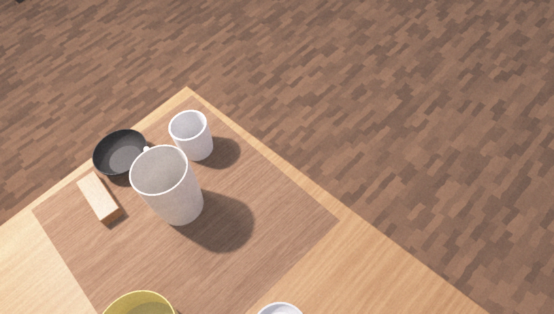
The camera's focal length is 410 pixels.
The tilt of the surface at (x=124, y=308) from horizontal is 84°.
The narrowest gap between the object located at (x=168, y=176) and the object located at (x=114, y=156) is 4 cm.
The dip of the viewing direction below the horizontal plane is 55°.
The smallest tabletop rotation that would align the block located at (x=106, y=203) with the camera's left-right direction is 50°.
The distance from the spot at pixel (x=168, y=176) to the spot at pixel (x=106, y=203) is 12 cm.
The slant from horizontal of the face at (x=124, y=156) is 0°.
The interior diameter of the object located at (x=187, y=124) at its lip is 6 cm.
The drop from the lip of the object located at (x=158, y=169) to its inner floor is 12 cm.
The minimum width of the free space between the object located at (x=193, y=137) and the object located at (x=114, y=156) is 6 cm.
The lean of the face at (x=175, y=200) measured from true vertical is 1°.
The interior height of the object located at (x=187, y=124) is 6 cm.
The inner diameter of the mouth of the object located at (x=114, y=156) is 10 cm.
